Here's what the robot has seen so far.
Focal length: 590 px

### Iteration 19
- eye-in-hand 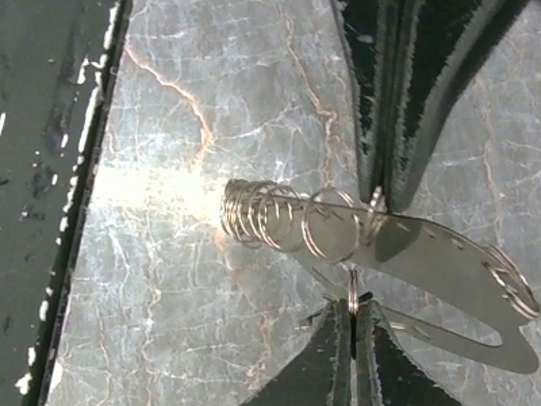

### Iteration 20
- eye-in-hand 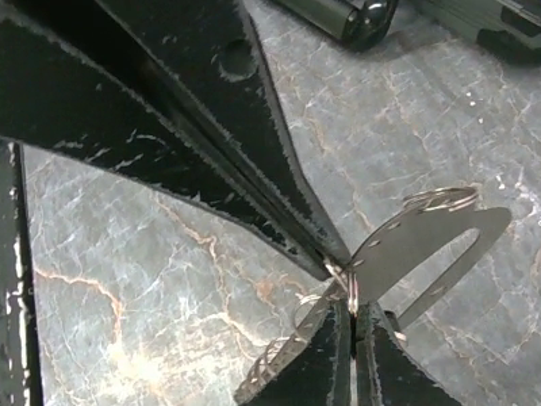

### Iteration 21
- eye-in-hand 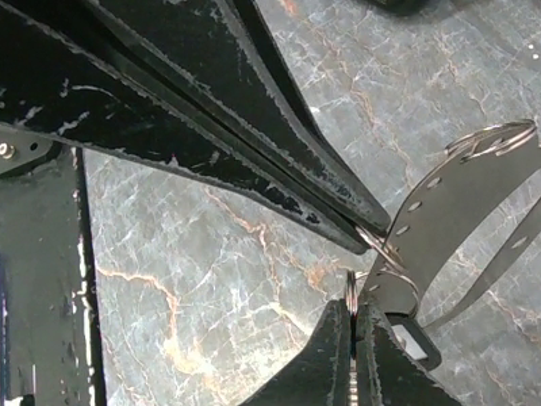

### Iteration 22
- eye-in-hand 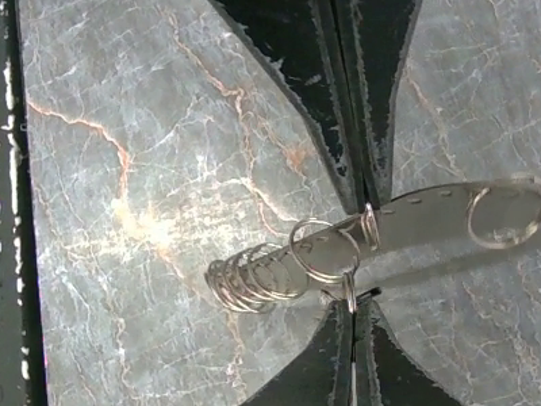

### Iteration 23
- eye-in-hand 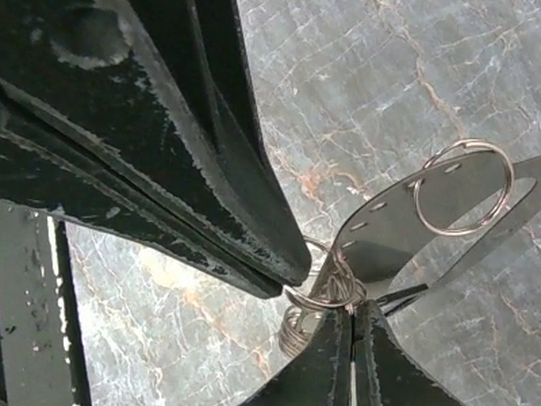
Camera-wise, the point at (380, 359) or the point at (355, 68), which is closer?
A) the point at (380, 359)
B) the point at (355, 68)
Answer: A) the point at (380, 359)
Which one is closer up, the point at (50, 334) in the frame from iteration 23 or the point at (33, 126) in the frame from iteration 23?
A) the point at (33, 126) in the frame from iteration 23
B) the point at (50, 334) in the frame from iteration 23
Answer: A) the point at (33, 126) in the frame from iteration 23
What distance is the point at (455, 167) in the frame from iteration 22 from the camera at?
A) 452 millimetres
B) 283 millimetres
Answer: B) 283 millimetres
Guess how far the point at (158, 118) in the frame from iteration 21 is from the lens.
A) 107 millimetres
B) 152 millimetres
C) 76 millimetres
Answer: A) 107 millimetres
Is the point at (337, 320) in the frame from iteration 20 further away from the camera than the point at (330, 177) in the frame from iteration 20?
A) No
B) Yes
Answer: A) No
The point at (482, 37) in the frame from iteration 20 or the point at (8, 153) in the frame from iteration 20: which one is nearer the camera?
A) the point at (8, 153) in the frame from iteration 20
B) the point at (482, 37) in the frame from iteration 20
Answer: B) the point at (482, 37) in the frame from iteration 20
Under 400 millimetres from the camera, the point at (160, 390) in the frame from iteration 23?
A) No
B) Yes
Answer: B) Yes
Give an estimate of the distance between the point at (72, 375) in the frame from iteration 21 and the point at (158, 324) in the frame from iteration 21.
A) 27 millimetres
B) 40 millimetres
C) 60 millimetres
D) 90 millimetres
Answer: C) 60 millimetres
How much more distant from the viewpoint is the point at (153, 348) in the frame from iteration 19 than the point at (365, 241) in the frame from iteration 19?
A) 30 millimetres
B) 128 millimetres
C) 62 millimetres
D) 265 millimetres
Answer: B) 128 millimetres
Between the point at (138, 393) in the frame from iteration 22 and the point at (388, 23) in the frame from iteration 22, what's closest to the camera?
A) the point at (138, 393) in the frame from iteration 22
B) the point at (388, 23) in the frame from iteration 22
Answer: B) the point at (388, 23) in the frame from iteration 22
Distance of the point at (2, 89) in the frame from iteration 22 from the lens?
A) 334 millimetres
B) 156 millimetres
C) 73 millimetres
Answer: A) 334 millimetres
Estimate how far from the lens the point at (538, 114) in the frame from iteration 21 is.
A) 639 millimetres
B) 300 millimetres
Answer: B) 300 millimetres
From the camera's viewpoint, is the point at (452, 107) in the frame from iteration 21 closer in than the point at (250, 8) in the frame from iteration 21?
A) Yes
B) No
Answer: B) No
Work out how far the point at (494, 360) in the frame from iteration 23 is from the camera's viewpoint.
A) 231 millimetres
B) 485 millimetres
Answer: A) 231 millimetres
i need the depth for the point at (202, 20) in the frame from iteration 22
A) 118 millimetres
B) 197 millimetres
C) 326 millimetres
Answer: C) 326 millimetres
